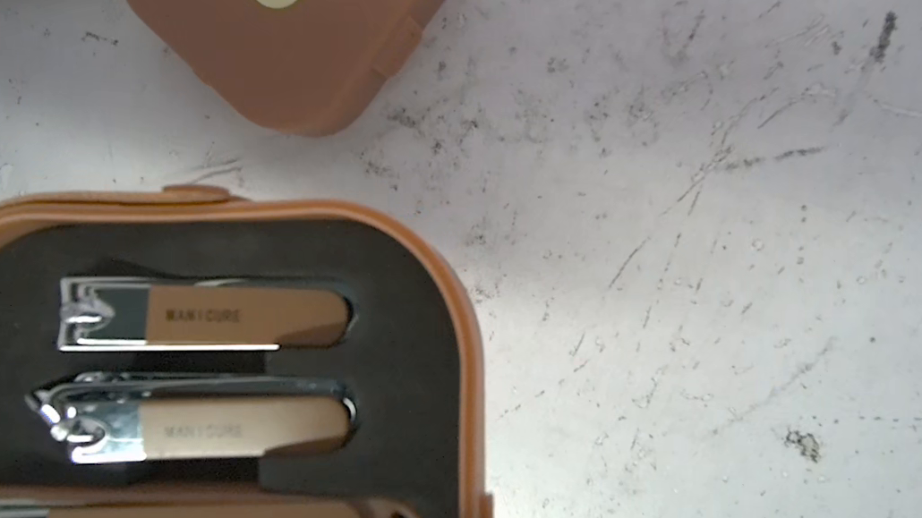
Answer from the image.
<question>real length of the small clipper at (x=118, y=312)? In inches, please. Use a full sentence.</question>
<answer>Measured end to end, the small clipper at (x=118, y=312) is approximately 1.9 in.</answer>
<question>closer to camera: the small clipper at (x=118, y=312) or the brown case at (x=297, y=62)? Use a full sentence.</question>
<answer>Measured from the camera, the closer of the small clipper at (x=118, y=312) and the brown case at (x=297, y=62) is the small clipper.</answer>
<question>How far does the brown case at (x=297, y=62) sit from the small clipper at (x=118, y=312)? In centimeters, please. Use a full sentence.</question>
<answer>The direct distance between the small clipper at (x=118, y=312) and the brown case at (x=297, y=62) works out to 13.3 cm.</answer>
